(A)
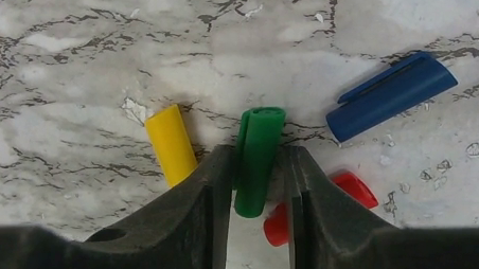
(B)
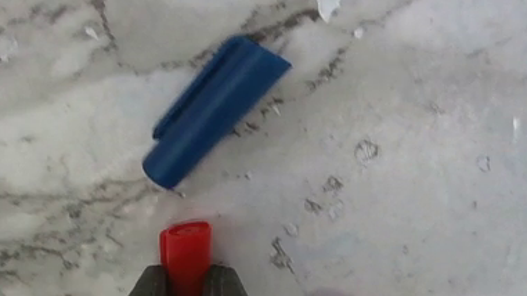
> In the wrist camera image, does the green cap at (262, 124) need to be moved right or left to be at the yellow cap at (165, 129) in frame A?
left
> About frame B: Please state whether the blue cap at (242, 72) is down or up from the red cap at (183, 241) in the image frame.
up
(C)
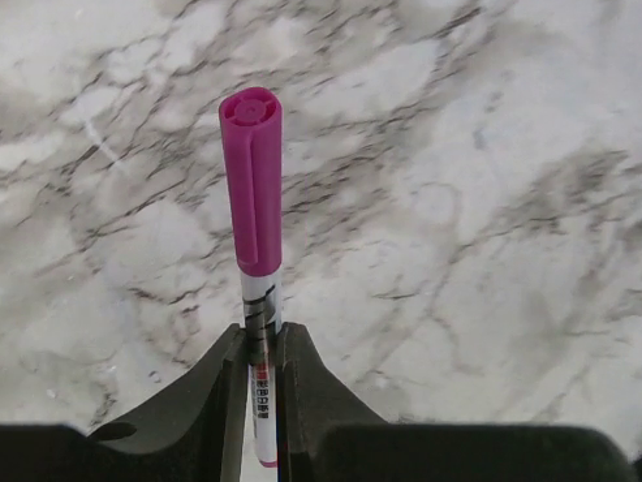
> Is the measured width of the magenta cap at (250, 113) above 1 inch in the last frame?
no
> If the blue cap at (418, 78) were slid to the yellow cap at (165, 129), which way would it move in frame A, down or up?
down
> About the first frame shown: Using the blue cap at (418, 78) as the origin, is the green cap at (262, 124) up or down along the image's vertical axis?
down
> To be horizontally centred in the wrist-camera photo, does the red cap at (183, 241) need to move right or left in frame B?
right
